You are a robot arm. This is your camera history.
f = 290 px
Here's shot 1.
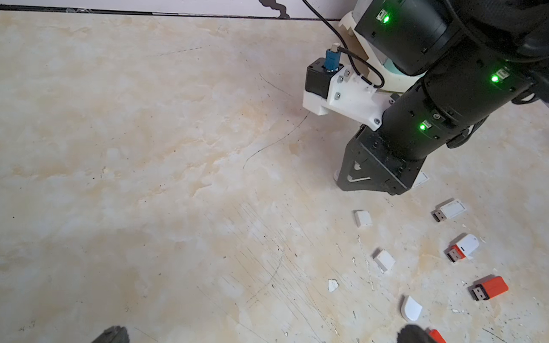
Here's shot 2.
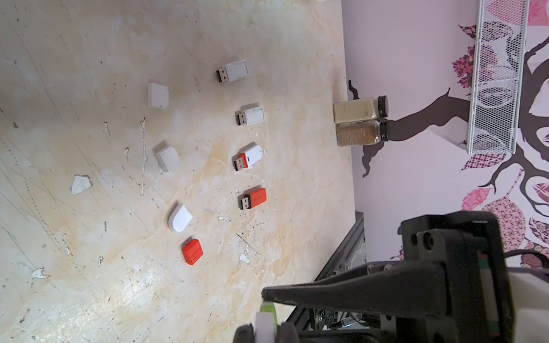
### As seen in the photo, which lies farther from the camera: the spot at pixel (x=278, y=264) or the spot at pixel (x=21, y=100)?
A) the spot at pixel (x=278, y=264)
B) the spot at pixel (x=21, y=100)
A)

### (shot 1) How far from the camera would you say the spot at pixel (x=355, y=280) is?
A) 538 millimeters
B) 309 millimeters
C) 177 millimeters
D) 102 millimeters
B)

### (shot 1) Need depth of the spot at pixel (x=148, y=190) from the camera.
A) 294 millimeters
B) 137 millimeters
A)

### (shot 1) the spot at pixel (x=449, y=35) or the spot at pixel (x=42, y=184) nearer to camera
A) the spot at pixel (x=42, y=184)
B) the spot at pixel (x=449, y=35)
B)

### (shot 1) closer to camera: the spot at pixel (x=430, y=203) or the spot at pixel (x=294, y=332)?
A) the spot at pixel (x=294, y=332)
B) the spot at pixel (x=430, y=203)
A)

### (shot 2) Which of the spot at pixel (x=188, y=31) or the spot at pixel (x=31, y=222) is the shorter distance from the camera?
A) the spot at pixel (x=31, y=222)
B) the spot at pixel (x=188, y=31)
A)

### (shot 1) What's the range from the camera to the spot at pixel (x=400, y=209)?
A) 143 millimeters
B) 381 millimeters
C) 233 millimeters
B)

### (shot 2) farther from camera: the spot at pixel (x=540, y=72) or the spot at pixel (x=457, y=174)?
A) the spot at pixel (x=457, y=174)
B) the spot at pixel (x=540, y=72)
A)

